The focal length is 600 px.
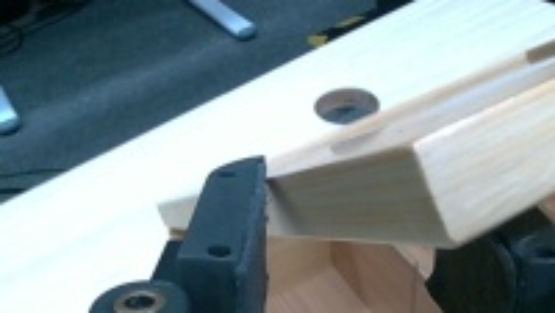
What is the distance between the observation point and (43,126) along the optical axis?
1706mm

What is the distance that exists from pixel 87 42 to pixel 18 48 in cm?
24.7

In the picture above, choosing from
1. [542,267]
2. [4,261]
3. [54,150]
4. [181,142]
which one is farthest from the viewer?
[54,150]

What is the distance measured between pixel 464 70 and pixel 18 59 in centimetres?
187.1

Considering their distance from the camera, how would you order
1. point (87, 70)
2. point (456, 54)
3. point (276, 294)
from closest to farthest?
point (276, 294) → point (456, 54) → point (87, 70)

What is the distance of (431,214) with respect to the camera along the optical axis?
2.84 inches

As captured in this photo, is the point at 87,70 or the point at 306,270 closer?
the point at 306,270

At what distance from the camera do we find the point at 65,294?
35.3 cm

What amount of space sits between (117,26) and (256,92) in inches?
71.38

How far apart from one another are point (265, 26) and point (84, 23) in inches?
26.49

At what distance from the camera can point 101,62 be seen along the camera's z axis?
197.9 cm

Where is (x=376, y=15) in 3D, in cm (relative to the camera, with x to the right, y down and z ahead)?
(31.3, -44.5, 190.7)

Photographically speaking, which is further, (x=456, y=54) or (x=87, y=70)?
(x=87, y=70)

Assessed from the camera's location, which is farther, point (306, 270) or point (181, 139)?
point (181, 139)

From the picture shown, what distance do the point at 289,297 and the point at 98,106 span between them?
154.6 centimetres

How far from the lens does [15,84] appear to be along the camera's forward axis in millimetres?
1913

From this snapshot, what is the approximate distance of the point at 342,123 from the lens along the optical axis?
457 mm

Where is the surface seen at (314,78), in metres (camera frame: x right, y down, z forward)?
(0.032, -0.065, 0.510)

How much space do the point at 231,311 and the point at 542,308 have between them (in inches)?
1.55

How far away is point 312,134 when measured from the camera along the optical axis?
448 millimetres

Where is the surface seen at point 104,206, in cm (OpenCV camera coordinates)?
(-11.7, 3.4, 41.1)

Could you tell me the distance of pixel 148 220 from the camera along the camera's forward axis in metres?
0.396

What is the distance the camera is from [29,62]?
2.029m
